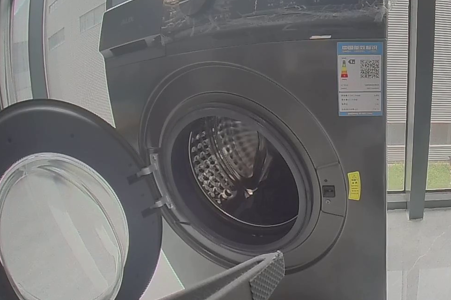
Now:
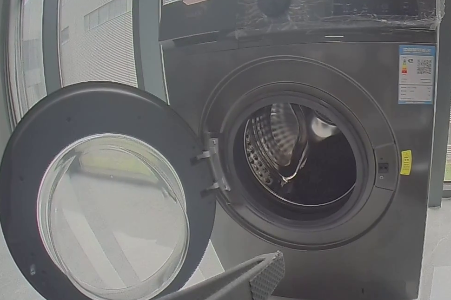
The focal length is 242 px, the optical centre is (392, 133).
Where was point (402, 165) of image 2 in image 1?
[350, 188]
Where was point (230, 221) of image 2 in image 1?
[179, 241]
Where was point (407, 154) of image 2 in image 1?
[354, 176]
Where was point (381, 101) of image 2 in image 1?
[319, 113]
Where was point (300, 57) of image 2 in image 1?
[226, 62]
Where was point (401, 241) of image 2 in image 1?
[360, 270]
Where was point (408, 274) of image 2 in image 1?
out of view
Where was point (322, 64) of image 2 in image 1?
[249, 70]
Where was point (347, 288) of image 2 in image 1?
out of view
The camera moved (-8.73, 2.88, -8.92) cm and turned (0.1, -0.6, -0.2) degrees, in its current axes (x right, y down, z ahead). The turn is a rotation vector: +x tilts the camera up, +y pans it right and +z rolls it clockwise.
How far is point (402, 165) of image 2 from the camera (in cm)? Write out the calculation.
Match in image 1: (350, 188)
Lens distortion: small
Corrected for the turn = (350, 188) rotated by (-0.1, 0.6, 0.2) degrees = (352, 188)
Parallax in x = 352 - 402 = -50 px
Pixels from centre = 352 - 392 = -40 px
Depth = (focal length * move right - pixels from centre * move ahead) / parallax = (242 * (-8.73) - (-40) * (-8.92)) / (-50) = (-2112.66 - 356.8) / (-50) = -2469.46 / (-50) = 49.4 cm
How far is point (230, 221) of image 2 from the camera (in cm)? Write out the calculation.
Match in image 1: (179, 241)
Lens distortion: too large to triangulate
Depth by eye ~ 52.1 cm
